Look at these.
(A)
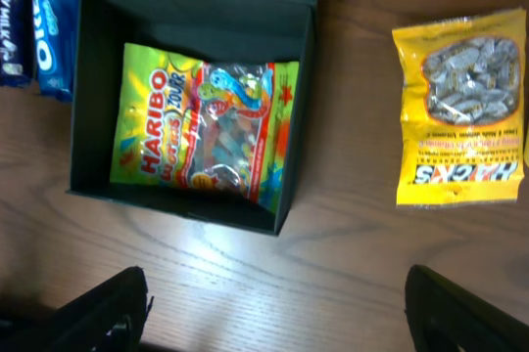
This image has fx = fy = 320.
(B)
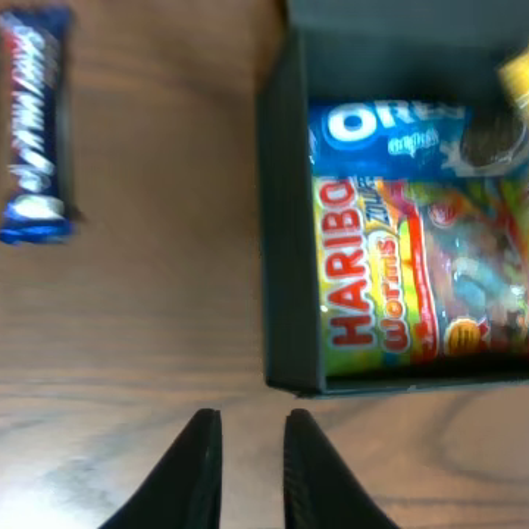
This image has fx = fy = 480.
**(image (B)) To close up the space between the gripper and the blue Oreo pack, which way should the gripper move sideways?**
right

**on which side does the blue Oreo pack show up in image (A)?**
left

